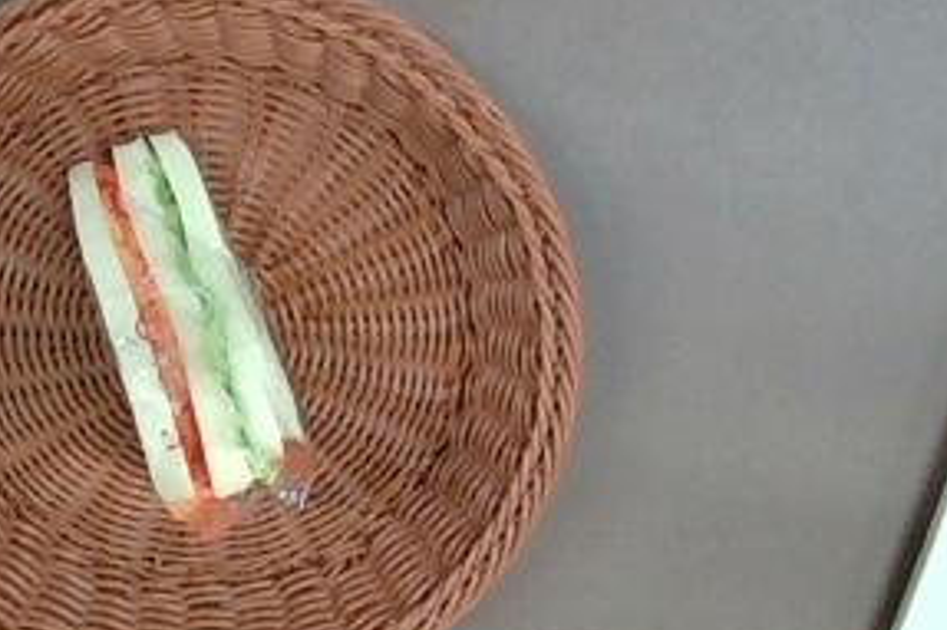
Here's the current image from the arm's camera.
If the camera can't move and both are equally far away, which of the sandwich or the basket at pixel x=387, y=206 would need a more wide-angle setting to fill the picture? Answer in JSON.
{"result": "the basket"}
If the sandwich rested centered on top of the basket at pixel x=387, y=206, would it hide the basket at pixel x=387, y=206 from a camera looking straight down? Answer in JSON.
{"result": "no"}
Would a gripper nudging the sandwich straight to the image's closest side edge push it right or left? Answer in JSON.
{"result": "left"}
